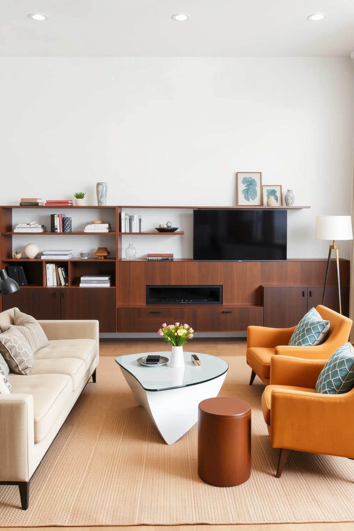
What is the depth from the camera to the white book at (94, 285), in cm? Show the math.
Opposite edges: (79, 284), (110, 284)
Real span parallel to the image plane: about 35.7 cm
Apparent span = 110 - 79 = 31 px
Focal length: about 440 px
Distance = focal length * real span / apparent span = 440 * 35.7 / 31 = 506.7 cm
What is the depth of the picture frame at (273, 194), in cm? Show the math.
Opposite edges: (275, 185), (275, 206)
Real span parallel to the image plane: about 25.4 cm
Apparent span = 206 - 185 = 21 px
Distance = focal length * real span / apparent span = 440 * 25.4 / 21 = 532.2 cm
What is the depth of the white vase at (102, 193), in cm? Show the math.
Opposite edges: (101, 182), (101, 205)
Real span parallel to the image plane: about 27.3 cm
Apparent span = 205 - 182 = 23 px
Distance = focal length * real span / apparent span = 440 * 27.3 / 23 = 522.3 cm
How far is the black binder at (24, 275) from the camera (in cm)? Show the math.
Opposite edges: (23, 265), (25, 285)
Real span parallel to the image plane: about 23.8 cm
Apparent span = sqrt((25 - 23)^2 + (285 - 265)^2) = 20 px
Distance = focal length * real span / apparent span = 440 * 23.8 / 20 = 523.6 cm
